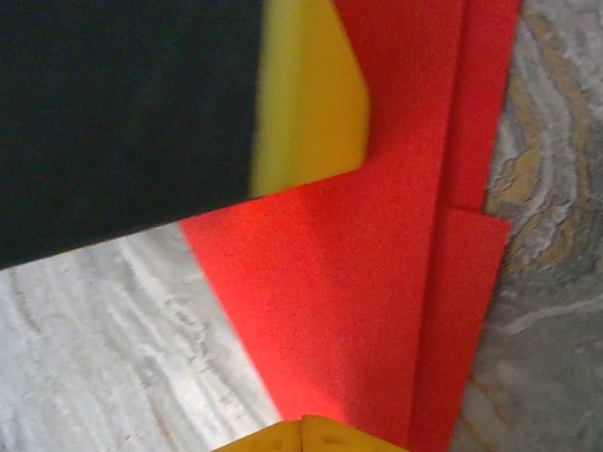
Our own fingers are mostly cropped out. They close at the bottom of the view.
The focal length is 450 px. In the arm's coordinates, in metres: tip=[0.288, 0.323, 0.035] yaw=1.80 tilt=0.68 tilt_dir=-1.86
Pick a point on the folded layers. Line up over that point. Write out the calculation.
Folded layers: at (376, 261)
Where the gripper would land: (339, 414)
Error right in the image ≈ 0.010 m
Error up in the image ≈ 0.038 m
Image right, in the arm's axes = (cos(yaw), sin(yaw)) = (cos(1.80), sin(1.80)) = (-0.227, 0.974)
Image up, in the arm's axes = (-sin(yaw), cos(yaw)) = (-0.974, -0.227)
Move = error right × image right + error up × image up = 0.010 × (-0.227, 0.974) + 0.038 × (-0.974, -0.227) = (-0.039, 0.001) m
New position = tip + move = (0.288, 0.323) + (-0.039, 0.001) = (0.249, 0.324) m
Length of the move = √((-0.039)² + 0.001²) = 0.039 m
Lined up to begin with (within 0.02 m)? 0.039 ≥ 0.02, so no
